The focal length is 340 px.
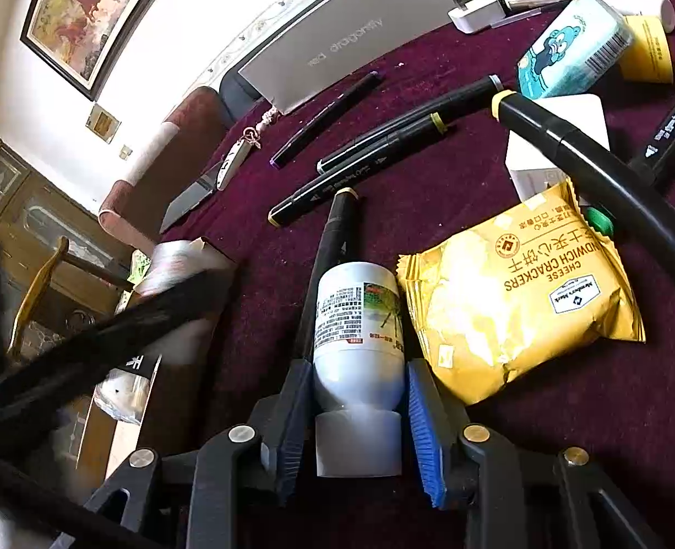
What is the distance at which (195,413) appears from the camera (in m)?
0.223

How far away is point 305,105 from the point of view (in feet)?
1.297

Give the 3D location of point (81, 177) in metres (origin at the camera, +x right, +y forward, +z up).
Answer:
(-2.390, 2.393, 0.917)

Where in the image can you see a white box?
(534,159)

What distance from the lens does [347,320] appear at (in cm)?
10.9

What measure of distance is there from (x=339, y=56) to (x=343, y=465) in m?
0.383

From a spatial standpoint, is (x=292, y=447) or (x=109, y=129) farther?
(x=109, y=129)

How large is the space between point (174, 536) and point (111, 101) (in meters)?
2.591

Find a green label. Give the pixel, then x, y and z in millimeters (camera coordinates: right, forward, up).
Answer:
(359, 325), at (7, 107, -16)

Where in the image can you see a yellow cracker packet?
(516, 286)

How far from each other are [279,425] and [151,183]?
1.531 m

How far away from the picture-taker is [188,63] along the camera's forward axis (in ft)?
4.966

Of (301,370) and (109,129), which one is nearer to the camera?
(301,370)

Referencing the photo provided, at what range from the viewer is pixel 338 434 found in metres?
0.093

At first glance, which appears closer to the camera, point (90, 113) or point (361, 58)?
point (361, 58)

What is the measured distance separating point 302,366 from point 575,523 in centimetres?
8.7

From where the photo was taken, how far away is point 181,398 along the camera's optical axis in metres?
0.216

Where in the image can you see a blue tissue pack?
(571, 50)

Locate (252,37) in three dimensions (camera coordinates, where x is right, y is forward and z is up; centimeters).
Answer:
(-44.6, 137.7, 120.2)

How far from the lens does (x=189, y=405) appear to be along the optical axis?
0.220 metres

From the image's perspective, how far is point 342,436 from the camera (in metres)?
0.092
